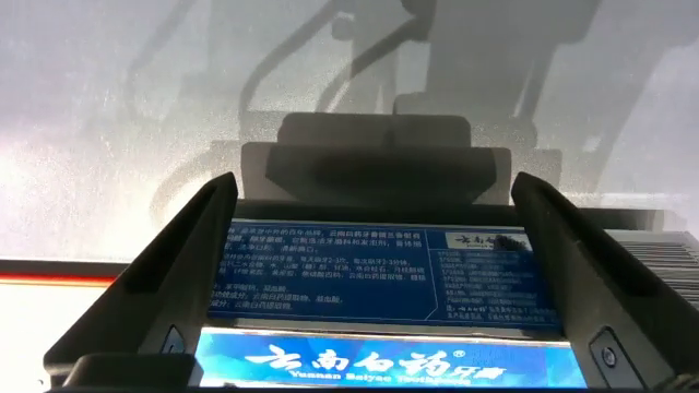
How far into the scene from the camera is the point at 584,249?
0.296 feet

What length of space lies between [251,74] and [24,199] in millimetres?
118

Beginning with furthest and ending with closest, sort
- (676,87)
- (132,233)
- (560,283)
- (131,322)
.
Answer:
(132,233) → (676,87) → (560,283) → (131,322)

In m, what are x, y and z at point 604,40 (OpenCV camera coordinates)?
(0.088, -0.056, 0.126)

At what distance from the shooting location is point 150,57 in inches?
5.41

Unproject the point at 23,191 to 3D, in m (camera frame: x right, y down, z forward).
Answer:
(-0.143, -0.005, 0.157)

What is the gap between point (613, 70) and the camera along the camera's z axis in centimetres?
12.8

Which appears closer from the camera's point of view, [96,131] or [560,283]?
[560,283]

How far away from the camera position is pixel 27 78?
0.469 feet

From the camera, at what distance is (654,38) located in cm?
12.5

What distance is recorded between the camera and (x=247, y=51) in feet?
0.443

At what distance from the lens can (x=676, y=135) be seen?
0.134 metres

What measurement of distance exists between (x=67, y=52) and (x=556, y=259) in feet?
0.614

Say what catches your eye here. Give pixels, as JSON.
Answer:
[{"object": "box", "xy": [371, 272]}]

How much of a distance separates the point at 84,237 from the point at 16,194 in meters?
0.033

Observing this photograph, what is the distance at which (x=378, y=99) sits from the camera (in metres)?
0.138

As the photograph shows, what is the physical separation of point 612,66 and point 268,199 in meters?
0.139

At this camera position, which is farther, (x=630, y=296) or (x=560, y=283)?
(x=560, y=283)
